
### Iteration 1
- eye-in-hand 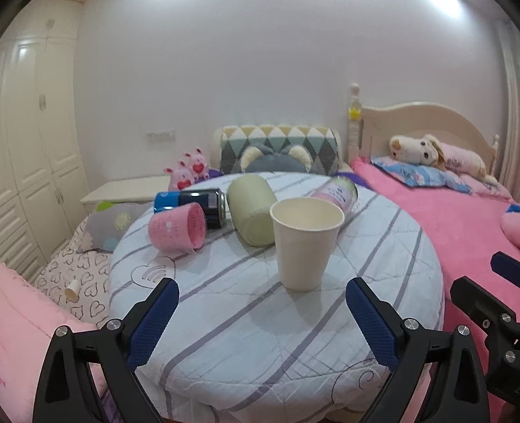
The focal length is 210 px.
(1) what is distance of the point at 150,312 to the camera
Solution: approx. 7.5 centimetres
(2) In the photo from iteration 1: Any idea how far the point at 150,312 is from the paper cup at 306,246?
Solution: approx. 14.1 centimetres
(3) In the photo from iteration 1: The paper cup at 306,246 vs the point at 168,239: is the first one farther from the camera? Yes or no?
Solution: no

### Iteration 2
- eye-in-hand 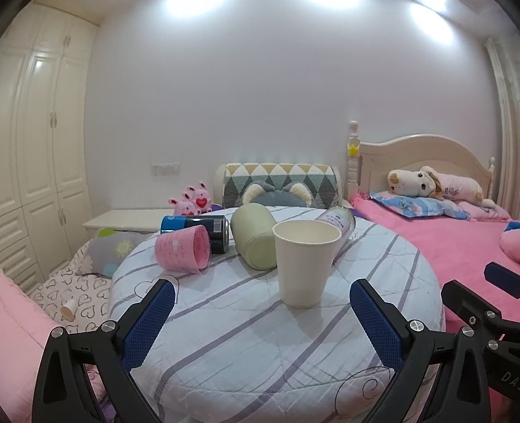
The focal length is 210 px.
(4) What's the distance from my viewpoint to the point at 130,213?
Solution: approx. 143.6 centimetres
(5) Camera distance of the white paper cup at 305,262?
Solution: approx. 19.6 centimetres
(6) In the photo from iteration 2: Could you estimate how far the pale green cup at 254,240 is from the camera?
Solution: approx. 28.5 centimetres
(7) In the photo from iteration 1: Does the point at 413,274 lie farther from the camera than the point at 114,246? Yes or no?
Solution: no
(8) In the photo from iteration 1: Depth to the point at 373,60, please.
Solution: approx. 95.5 centimetres
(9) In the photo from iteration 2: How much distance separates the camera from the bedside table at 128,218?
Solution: approx. 131.3 centimetres
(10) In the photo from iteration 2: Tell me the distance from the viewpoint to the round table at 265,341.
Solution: approx. 17.1 centimetres
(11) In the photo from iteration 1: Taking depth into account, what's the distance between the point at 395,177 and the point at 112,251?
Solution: approx. 158.1 centimetres
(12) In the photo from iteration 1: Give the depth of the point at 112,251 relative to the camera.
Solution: approx. 93.1 centimetres
